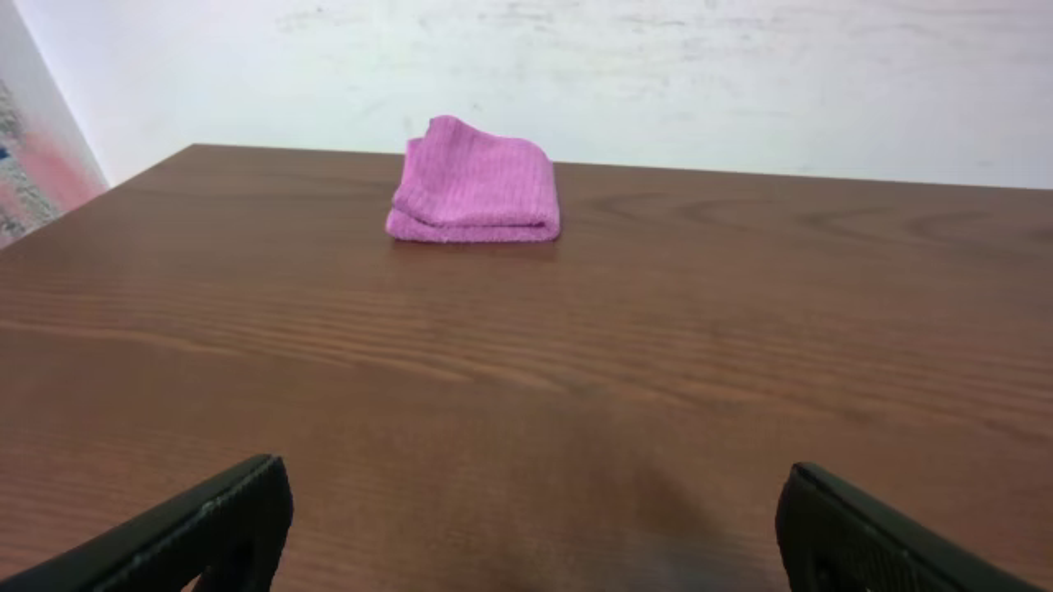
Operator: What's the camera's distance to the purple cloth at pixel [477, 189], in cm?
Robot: around 49 cm
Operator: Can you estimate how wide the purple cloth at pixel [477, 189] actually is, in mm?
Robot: around 141 mm
